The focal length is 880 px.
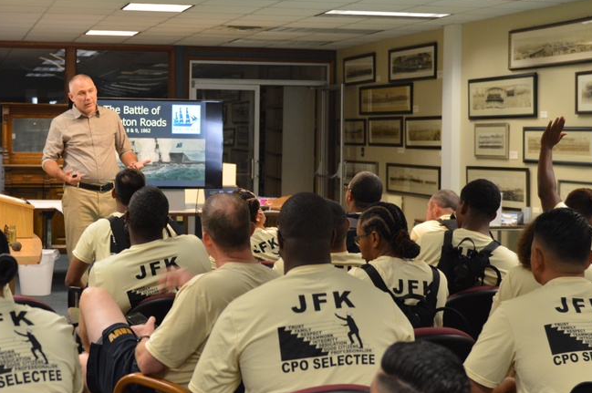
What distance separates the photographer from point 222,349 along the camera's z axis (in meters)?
2.28

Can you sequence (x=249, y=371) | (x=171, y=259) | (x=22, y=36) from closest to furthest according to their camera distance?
1. (x=249, y=371)
2. (x=171, y=259)
3. (x=22, y=36)

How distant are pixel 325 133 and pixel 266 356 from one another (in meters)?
11.1

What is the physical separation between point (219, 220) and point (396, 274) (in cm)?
79

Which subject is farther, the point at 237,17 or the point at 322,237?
the point at 237,17

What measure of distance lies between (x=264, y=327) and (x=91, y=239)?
2.34 metres

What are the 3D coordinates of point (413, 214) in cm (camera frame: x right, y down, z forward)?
(153, 23, 1154)

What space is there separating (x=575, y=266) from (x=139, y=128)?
7.02m

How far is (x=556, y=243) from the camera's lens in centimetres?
260

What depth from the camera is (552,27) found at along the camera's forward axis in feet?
29.1

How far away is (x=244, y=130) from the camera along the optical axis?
1362 centimetres

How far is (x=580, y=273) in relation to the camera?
264cm

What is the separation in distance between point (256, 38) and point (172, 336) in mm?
9663

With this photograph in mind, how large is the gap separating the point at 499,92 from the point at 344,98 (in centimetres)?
400

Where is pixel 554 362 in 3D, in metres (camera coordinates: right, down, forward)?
(0.68, 0.44, 2.37)

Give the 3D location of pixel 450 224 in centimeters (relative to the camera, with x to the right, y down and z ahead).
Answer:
(83, 15, 481)

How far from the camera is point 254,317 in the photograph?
226cm

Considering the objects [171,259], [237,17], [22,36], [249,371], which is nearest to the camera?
[249,371]

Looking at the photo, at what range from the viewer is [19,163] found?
1130 cm

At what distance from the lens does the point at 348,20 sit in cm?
997

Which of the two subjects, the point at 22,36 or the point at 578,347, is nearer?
the point at 578,347

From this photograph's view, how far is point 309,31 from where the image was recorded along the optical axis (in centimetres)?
1100

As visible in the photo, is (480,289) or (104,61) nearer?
(480,289)
